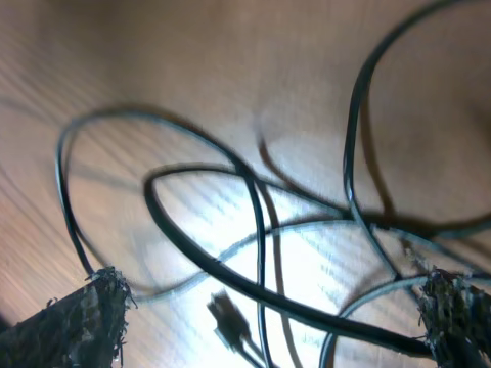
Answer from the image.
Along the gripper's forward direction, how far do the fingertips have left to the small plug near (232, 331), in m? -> 0.082 m
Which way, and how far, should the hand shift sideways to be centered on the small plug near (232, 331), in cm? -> left: 2.1 cm
